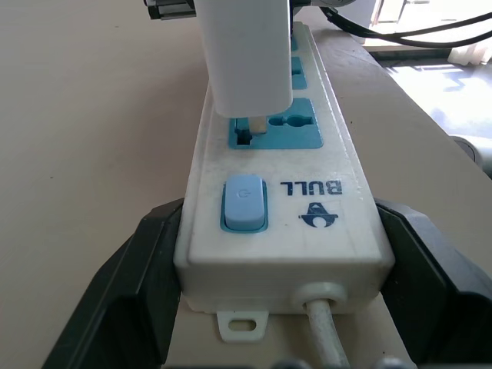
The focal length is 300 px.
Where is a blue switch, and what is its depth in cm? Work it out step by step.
Location: (244, 201)
Edges: (224, 202), (264, 202)
Apparent span = 264 - 224 = 40 px
Physical span ≈ 1.1 cm
Depth = focal length * physical span / apparent span = 300 * 1.1 / 40 = 8.2 cm
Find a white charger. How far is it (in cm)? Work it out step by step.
Location: (246, 54)
Edges: (206, 60), (290, 58)
Apparent span = sqrt((290 - 206)^2 + (60 - 58)^2) = 84 px
Physical span ≈ 2.2 cm
Depth = focal length * physical span / apparent span = 300 * 2.2 / 84 = 7.9 cm
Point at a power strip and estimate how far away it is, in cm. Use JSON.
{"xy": [307, 207], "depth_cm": 8.8}
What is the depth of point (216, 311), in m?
0.095
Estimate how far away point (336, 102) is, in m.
0.129
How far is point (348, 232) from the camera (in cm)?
8.1
